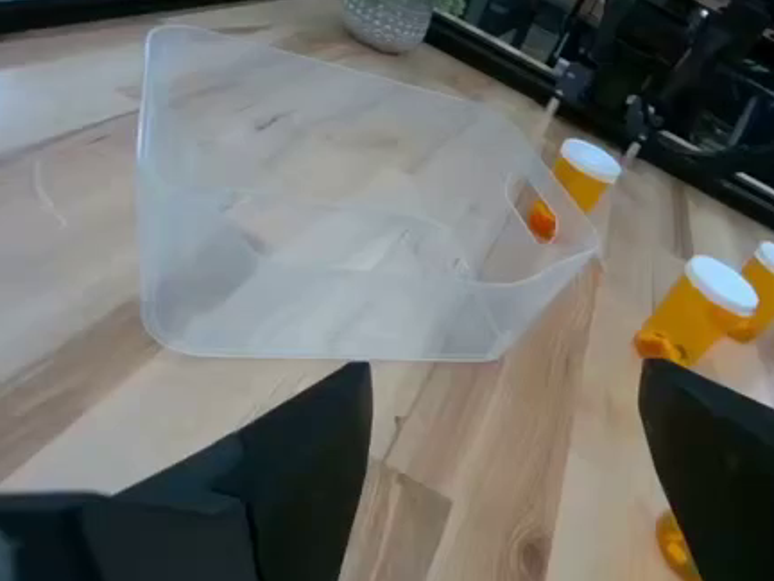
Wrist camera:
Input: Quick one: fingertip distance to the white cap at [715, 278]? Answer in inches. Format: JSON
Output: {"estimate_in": 10.5}
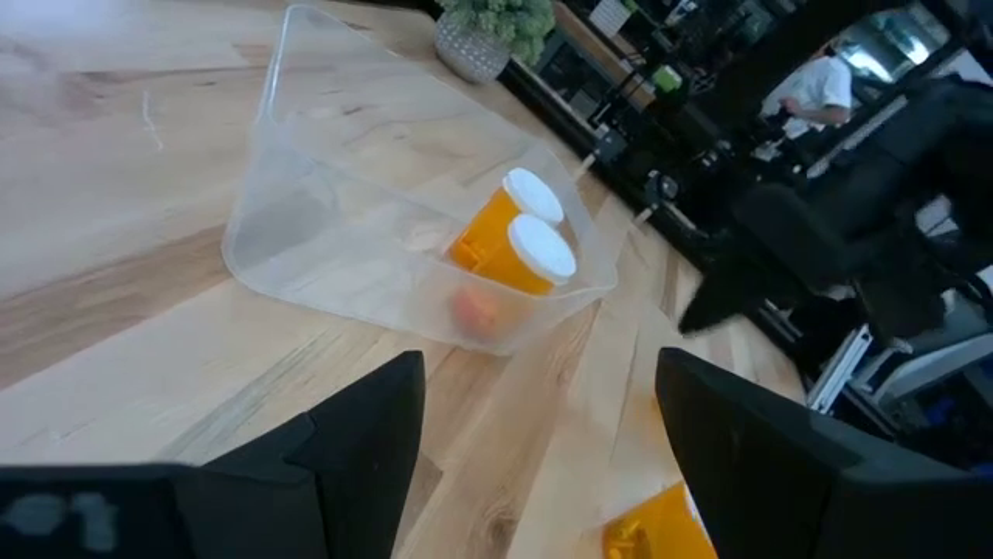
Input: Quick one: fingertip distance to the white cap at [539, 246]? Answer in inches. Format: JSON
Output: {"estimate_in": 6.7}
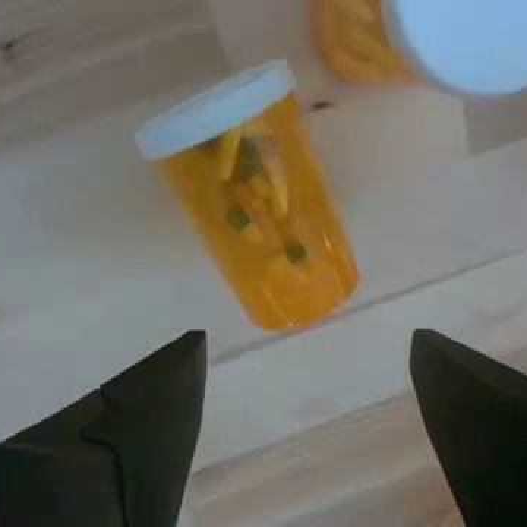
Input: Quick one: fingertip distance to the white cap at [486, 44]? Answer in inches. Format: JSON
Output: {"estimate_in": 2.8}
